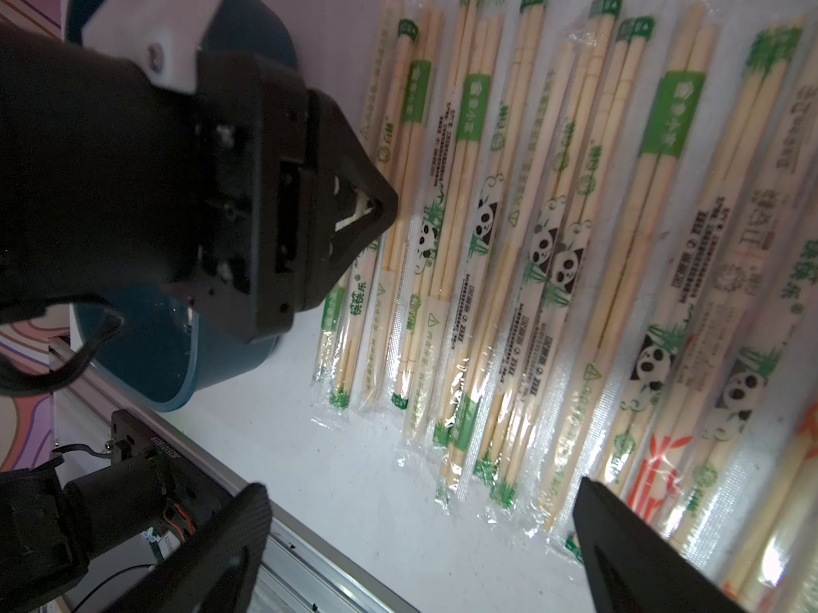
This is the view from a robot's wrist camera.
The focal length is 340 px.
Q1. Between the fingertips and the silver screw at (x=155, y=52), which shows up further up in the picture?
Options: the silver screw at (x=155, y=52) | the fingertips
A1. the silver screw at (x=155, y=52)

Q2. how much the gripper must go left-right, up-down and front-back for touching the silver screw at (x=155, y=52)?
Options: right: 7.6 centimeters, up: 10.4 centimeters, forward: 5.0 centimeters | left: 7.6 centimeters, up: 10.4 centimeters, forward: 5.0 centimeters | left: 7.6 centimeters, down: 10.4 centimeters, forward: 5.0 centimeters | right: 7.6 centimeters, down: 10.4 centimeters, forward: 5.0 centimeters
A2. left: 7.6 centimeters, up: 10.4 centimeters, forward: 5.0 centimeters

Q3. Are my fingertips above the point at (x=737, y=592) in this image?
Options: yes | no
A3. yes

